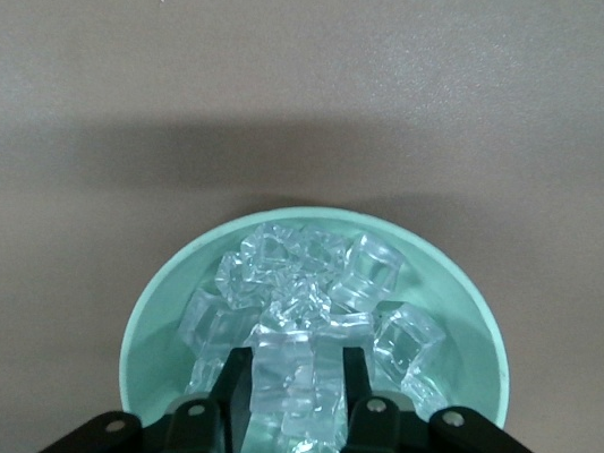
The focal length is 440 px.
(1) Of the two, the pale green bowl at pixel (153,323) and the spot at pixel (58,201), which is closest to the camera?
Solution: The pale green bowl at pixel (153,323), it seems.
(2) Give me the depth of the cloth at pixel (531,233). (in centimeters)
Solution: This photo doesn't show any cloth.
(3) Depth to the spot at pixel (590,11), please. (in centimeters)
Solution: The spot at pixel (590,11) sits about 16.2 cm away.
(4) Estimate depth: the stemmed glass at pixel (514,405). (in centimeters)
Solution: No stemmed glass in view, so I can't say.
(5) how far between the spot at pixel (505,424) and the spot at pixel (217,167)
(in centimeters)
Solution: Looks like 18.4 cm.
